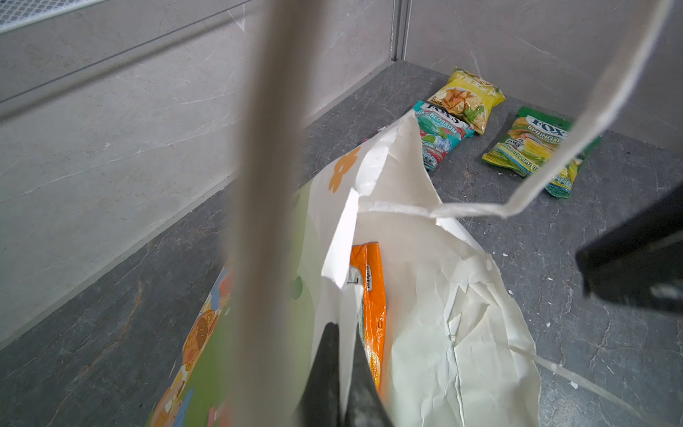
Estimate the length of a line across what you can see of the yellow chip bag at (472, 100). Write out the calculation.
Actual size ≈ 10.4 cm
Opposite edges: (446, 83), (490, 111)
Size in pixels = √((490 - 446)² + (111 - 83)²) = 52 px
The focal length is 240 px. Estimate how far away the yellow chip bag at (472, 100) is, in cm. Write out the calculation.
Distance = focal length × actual size / size in pixels = 240 × 10.4 / 52 = 48.0 cm
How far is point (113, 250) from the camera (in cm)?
39.8
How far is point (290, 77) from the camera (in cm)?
49.0
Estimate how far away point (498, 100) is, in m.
0.50
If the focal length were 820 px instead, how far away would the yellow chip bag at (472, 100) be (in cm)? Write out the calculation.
Distance = focal length × actual size / size in pixels = 820 × 10.4 / 52 = 164.0 cm
